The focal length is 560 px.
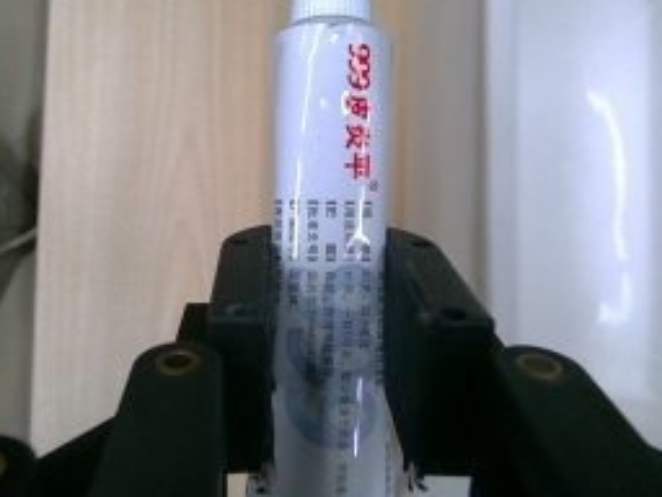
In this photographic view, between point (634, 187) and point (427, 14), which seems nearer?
point (427, 14)

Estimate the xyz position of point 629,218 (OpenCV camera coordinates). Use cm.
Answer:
(14.5, -1.5, 29.1)

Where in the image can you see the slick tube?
(329, 179)

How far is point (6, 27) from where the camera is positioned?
1.045ft

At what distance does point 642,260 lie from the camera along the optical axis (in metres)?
0.292

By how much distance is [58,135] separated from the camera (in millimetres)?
254

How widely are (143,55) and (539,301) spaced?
225mm

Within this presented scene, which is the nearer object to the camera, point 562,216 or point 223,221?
point 223,221

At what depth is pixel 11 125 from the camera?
332 millimetres

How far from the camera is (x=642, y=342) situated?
0.952 ft

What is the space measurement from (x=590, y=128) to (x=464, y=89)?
0.113 meters

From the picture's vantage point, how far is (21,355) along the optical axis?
0.331 metres

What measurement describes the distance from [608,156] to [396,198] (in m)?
0.108

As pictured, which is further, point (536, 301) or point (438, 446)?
point (536, 301)

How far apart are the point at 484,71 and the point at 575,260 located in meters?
0.134

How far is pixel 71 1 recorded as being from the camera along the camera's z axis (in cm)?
25.7

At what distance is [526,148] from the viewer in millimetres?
285

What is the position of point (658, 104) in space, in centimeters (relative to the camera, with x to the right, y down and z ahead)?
(16.1, -7.2, 29.5)
